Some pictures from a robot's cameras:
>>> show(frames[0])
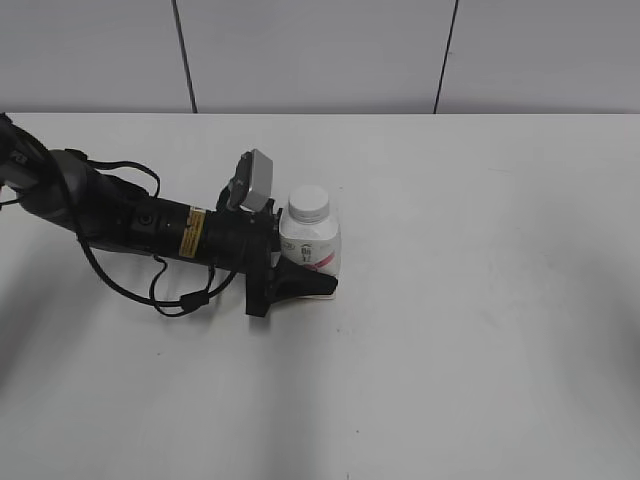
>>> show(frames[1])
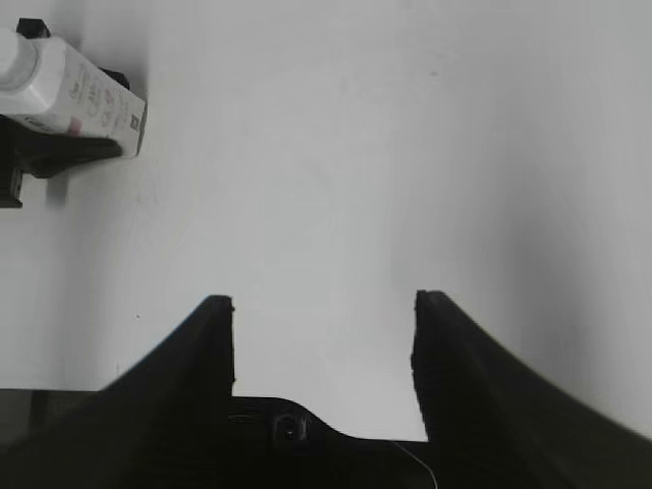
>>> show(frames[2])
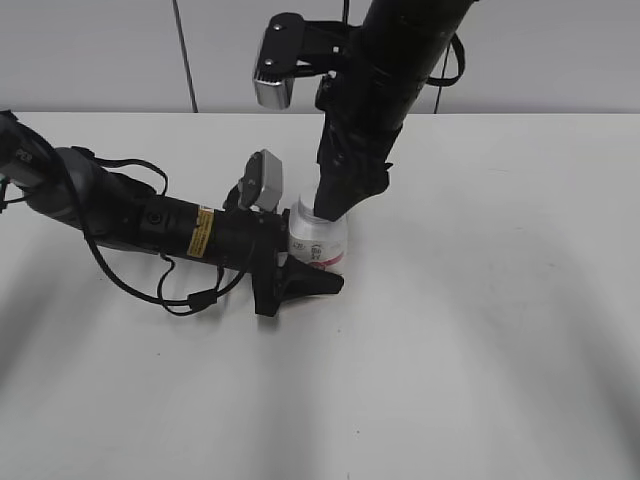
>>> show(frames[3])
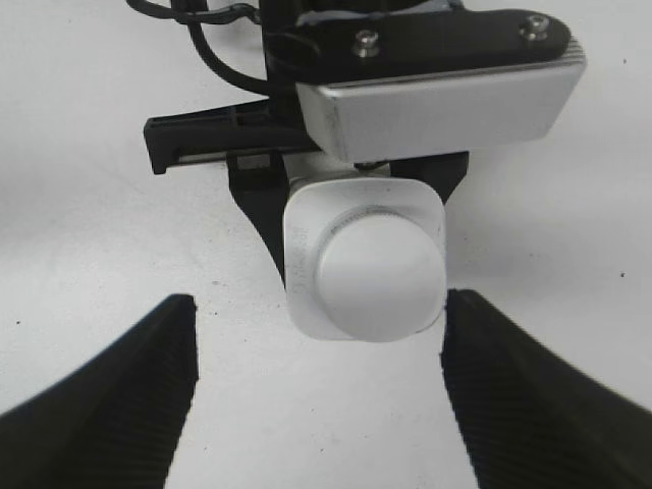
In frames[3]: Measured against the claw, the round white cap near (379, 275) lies right.
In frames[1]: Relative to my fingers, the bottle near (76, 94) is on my left.
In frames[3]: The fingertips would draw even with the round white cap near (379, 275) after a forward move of 3 cm.
